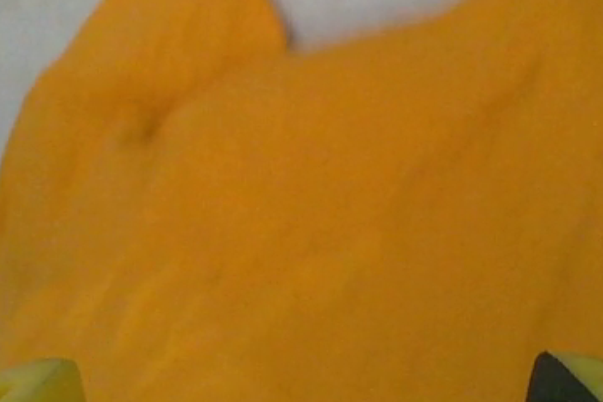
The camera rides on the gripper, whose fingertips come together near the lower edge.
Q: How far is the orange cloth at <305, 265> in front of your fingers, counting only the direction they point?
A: 0.195 metres
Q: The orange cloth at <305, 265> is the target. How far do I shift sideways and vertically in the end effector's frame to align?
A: right by 0.003 metres and down by 0.124 metres
